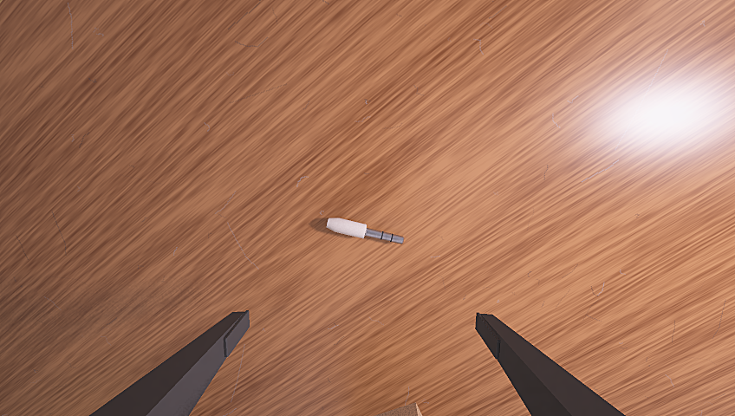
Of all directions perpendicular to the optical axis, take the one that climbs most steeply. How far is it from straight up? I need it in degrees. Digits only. 75
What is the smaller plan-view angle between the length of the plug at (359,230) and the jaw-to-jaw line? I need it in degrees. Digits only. 13
